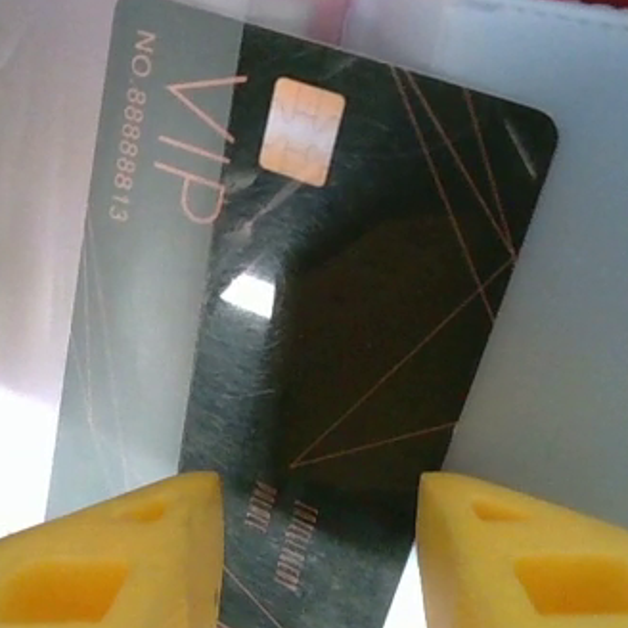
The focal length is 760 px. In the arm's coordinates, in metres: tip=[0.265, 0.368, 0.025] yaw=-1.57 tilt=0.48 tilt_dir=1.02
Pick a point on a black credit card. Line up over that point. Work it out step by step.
Black credit card: at (355, 313)
Going straight down, the gripper lands at: (342, 480)
Offset right in the picture ≈ 0.002 m
Offset up in the picture ≈ 0.024 m
Picture right, in the arm's axes = (cos(yaw), sin(yaw)) = (cos(-1.57), sin(-1.57)) = (0.001, -1.000)
Picture up, in the arm's axes = (-sin(yaw), cos(yaw)) = (1.000, 0.001)
Move = offset right × picture right + offset up × picture up = 0.002 × (0.001, -1.000) + 0.024 × (1.000, 0.001) = (0.024, -0.002) m
Target = tip + move = (0.265, 0.368) + (0.024, -0.002) = (0.289, 0.366) m
Length of the move = √(0.024² + (-0.002)²) = 0.024 m
Already lined up (within 0.02 m)? 0.024 ≥ 0.02, so no
